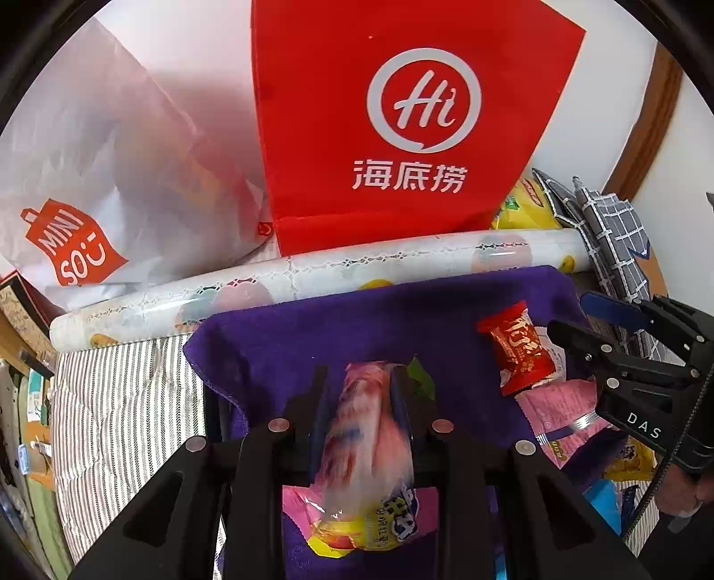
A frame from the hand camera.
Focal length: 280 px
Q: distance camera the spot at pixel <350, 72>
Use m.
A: 0.121 m or so.
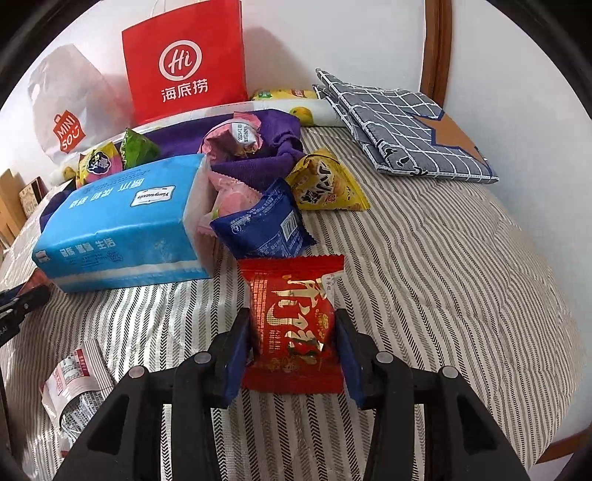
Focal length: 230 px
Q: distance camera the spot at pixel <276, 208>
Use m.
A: 0.129 m or so.
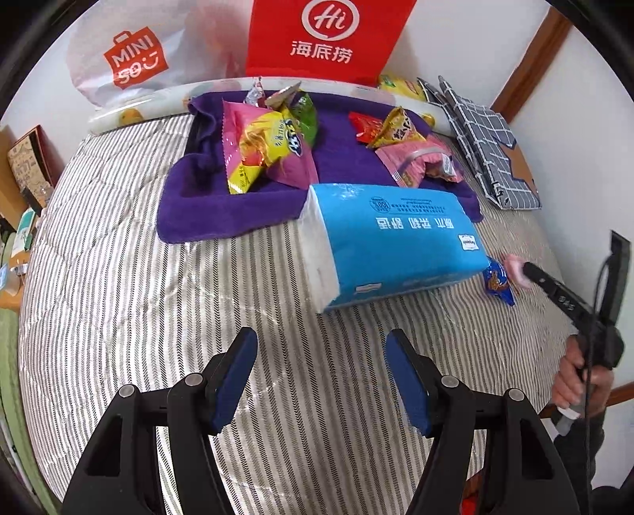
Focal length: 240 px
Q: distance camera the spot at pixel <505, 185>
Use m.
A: 0.329 m or so.
